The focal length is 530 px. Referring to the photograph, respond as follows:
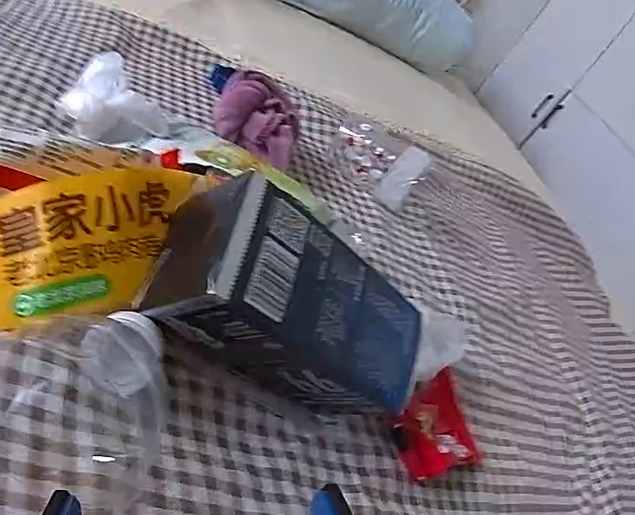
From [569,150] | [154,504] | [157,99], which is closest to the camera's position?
[154,504]

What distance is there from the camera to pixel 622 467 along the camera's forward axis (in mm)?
506

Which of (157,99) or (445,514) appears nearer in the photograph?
(445,514)

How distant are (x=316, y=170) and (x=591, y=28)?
1799 mm

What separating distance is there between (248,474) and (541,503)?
269mm

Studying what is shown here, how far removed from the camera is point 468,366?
413 mm

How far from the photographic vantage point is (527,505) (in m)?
0.347

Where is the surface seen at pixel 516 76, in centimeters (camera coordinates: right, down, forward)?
(83.0, -75.7, 198.9)

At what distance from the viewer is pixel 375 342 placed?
0.247 meters

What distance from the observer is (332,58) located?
2.920 ft

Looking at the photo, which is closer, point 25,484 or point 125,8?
point 25,484

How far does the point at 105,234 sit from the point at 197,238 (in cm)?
4.1

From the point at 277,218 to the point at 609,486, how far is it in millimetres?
441

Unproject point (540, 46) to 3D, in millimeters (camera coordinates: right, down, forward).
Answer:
(926, -876, 1905)

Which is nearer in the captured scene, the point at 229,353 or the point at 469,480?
the point at 229,353

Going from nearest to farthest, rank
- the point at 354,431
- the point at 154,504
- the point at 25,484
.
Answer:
the point at 25,484
the point at 154,504
the point at 354,431

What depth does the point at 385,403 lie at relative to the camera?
0.242 m

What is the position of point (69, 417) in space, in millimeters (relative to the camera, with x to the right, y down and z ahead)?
(-94, 60, 180)

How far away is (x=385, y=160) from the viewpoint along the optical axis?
49.9 centimetres

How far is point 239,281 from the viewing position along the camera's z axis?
0.641 ft

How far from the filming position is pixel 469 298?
49.6cm

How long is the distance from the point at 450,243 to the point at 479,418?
0.759 ft

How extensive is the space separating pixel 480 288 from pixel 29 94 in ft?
1.442
